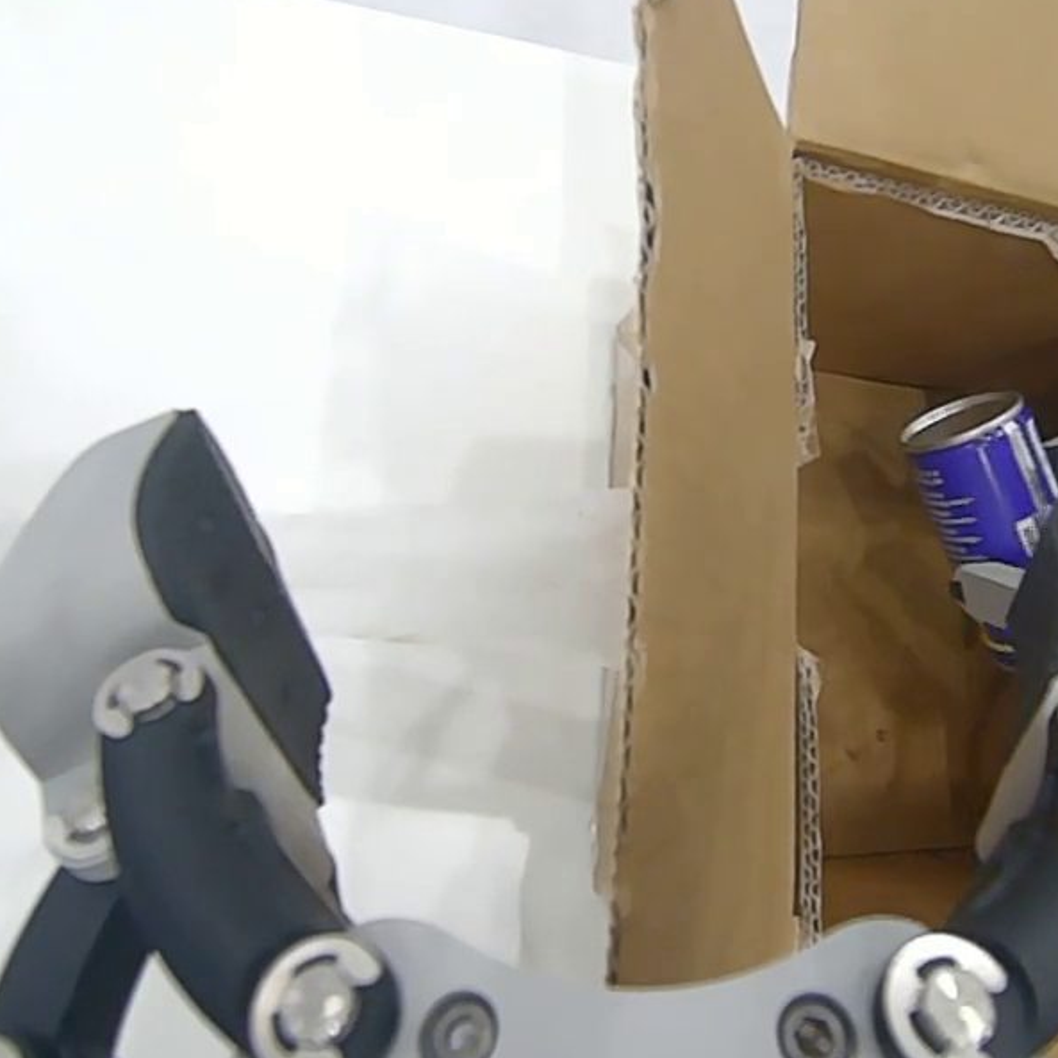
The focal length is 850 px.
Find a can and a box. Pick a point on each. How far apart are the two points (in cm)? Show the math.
Can: pixel (987, 484), depth ≈ 28.5 cm
Box: pixel (1051, 79), depth ≈ 27.8 cm
Difference across the image ≈ 13.6 cm
Depth difference = 28.5 − 27.8 = 0.7 cm
Distance = √(difference across the image² + depth difference²) = √(13.6² + 0.7²) = 13.6 cm
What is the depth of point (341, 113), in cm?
37.2
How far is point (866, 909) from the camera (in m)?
0.32
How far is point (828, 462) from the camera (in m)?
0.41
